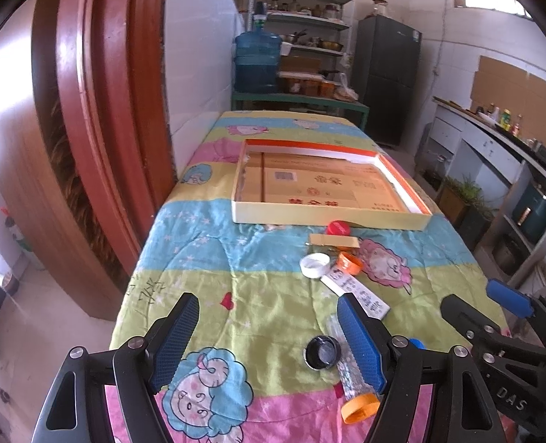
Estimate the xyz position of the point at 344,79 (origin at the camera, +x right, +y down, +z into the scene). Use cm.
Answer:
(43.4, -86.6, 113.7)

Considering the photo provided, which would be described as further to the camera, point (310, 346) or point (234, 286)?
point (234, 286)

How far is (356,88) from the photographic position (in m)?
1.989

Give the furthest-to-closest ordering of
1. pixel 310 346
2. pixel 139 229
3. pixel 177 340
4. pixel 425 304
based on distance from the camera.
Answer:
pixel 139 229 > pixel 425 304 > pixel 310 346 > pixel 177 340

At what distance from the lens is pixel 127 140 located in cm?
24.3

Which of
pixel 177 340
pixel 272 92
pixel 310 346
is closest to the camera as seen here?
pixel 177 340

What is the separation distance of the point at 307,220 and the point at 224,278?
13.0 cm

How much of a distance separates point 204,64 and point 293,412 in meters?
0.696

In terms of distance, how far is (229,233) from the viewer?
10.78 inches

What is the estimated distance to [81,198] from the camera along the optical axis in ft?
1.013

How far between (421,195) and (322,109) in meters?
1.876

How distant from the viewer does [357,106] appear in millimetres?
1167

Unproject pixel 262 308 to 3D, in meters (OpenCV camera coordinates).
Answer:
(-0.010, 0.081, 0.203)

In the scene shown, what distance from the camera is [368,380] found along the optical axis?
65 millimetres

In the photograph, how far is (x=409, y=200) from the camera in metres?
0.354

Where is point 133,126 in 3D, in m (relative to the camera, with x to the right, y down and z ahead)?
(-0.176, -0.124, 0.233)

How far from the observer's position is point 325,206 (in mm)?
276

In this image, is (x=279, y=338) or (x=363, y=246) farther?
(x=363, y=246)

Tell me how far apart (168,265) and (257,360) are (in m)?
0.141

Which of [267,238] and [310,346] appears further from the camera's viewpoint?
[267,238]

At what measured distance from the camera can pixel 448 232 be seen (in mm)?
318

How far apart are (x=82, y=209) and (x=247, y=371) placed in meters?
0.408

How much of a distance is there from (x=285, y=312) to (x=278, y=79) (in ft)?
4.346
